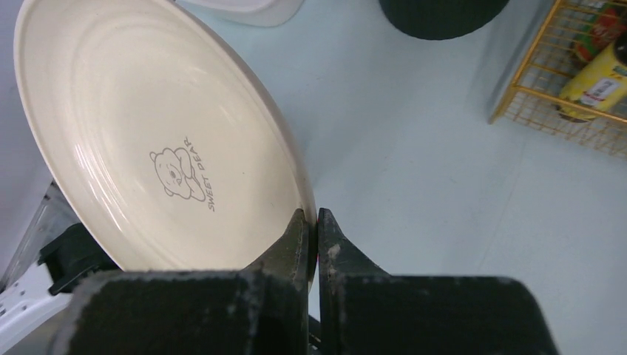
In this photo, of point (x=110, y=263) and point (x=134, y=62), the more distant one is point (x=110, y=263).
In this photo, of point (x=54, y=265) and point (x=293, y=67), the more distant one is point (x=293, y=67).
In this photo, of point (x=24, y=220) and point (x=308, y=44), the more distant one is point (x=24, y=220).
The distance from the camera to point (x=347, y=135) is 455 mm.
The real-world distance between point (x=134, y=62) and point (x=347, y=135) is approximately 330 mm.
